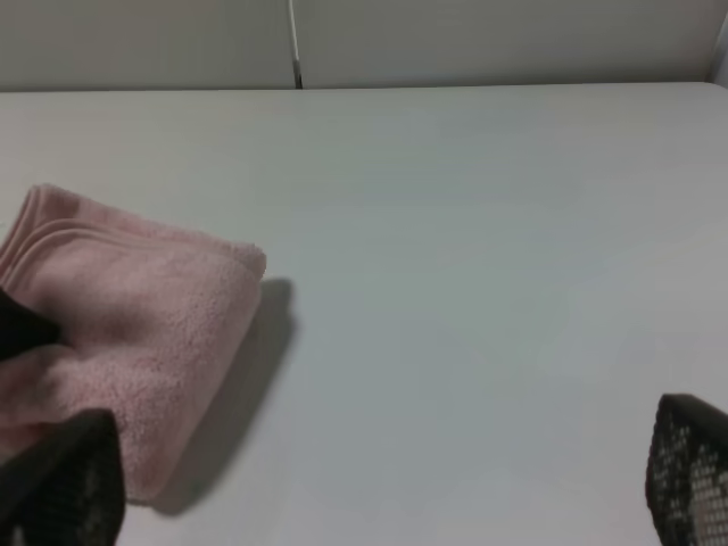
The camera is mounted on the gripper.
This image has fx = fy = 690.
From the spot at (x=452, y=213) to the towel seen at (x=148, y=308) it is twenty-six centimetres.
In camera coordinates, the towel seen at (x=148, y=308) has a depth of thirty-four centimetres.
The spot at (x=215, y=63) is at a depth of sixty-seven centimetres.
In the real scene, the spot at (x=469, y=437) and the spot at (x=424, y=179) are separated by twenty-six centimetres, point to point.
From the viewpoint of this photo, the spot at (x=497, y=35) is sixty-five centimetres away.
